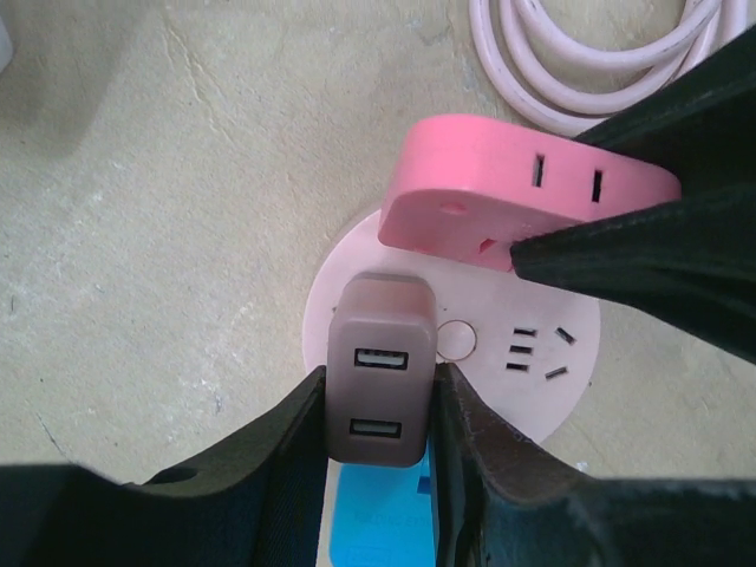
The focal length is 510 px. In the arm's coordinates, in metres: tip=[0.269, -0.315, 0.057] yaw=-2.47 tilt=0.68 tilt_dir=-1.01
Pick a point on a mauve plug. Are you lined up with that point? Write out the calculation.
Mauve plug: at (382, 369)
Going straight down, the gripper lands at: (388, 371)
Error right in the picture ≈ -0.003 m
Error up in the picture ≈ 0.010 m
Picture right, in the arm's axes = (cos(yaw), sin(yaw)) = (cos(-2.47), sin(-2.47)) = (-0.783, -0.622)
Picture up, in the arm's axes = (-sin(yaw), cos(yaw)) = (0.622, -0.783)
Move = error right * picture right + error up * picture up = -0.003 * (-0.783, -0.622) + 0.010 * (0.622, -0.783) = (0.009, -0.006) m
Goal = tip + move = (0.269, -0.315) + (0.009, -0.006) = (0.278, -0.321) m
Length of the move = sqrt(0.009^2 + (-0.006)^2) = 0.011 m
Lined up (within 0.02 m)? 0.011 < 0.02, so yes
